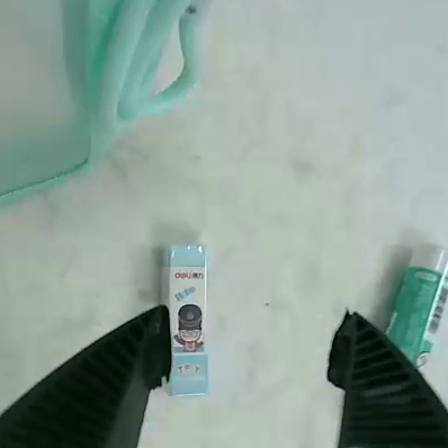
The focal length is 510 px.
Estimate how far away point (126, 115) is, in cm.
21.8
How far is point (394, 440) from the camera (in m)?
0.09
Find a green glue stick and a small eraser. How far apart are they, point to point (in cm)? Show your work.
Green glue stick: at (422, 296), depth ≈ 22.5 cm
Small eraser: at (185, 274), depth ≈ 20.9 cm
Difference across the image ≈ 10.5 cm
Depth difference = 22.5 − 20.9 = 1.6 cm
Straight-line distance = √(difference across the image² + depth difference²) = √(10.5² + 1.6²) = 10.6 cm
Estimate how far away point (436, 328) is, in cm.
22.7
